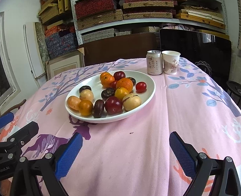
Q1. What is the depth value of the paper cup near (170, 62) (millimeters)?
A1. 352

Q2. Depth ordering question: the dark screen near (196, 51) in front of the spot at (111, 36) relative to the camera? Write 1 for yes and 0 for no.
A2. 1

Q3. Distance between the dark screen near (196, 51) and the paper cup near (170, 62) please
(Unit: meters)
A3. 0.871

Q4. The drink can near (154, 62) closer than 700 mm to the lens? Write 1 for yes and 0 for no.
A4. 1

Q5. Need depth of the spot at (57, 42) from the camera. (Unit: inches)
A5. 47.8

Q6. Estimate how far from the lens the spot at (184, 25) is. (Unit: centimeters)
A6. 90.7

